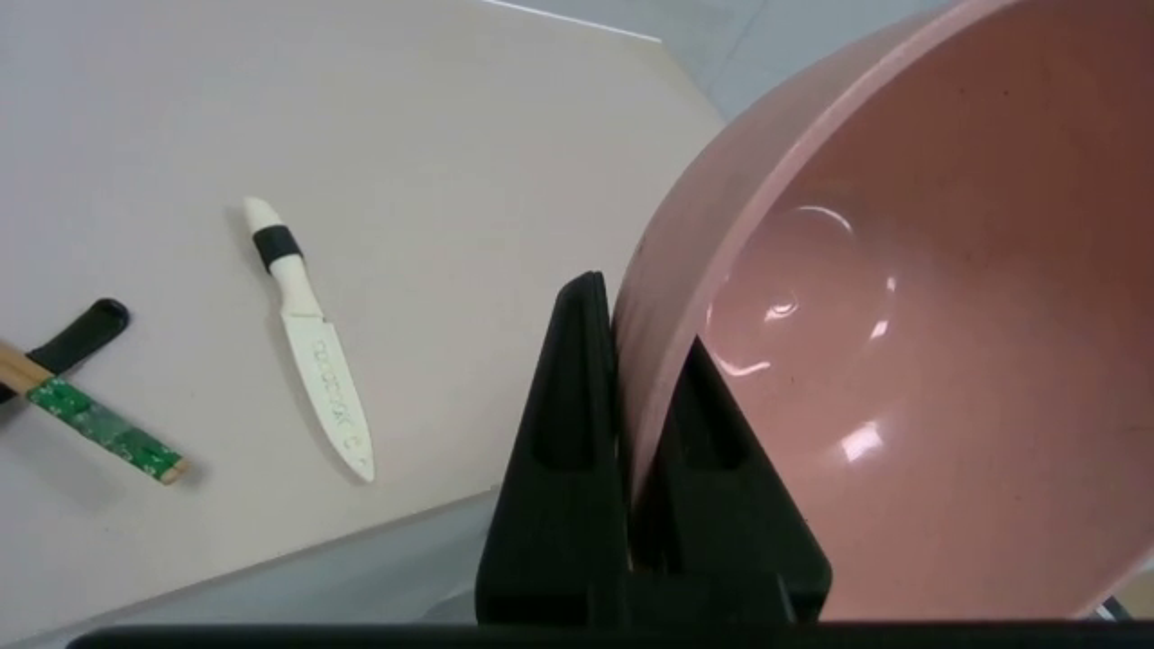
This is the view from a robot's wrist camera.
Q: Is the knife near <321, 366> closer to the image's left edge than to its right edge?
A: yes
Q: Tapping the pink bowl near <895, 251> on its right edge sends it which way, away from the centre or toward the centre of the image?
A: toward the centre
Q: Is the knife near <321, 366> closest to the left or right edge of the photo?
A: left
